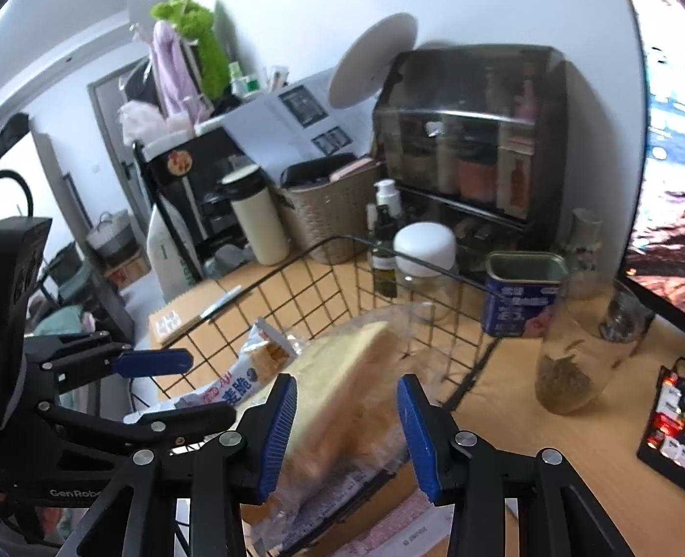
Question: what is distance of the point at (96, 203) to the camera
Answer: I'd say 2.226 m.

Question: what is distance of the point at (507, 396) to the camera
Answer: I'd say 0.255 m.

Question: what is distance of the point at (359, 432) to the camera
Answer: I'd say 0.165 m.

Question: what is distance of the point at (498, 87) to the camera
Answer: I'd say 0.256 m.

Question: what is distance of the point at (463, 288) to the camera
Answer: I'd say 0.395 m.

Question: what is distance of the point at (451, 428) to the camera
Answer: I'd say 0.082 m.

